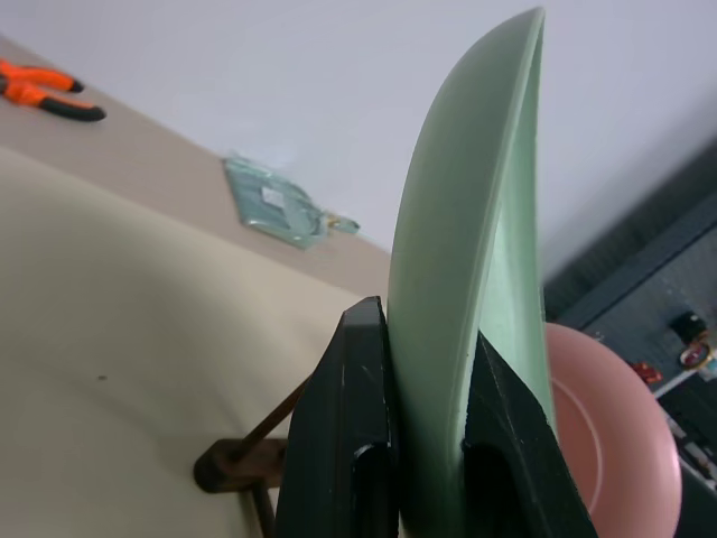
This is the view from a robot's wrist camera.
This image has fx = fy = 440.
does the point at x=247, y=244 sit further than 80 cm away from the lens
No
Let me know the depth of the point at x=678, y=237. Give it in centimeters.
Approximately 90 cm
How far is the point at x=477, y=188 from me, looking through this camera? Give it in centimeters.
Approximately 6 cm
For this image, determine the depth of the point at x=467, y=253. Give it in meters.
Approximately 0.06 m
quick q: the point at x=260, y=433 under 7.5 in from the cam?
No
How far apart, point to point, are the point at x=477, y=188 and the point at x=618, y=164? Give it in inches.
Approximately 38 in
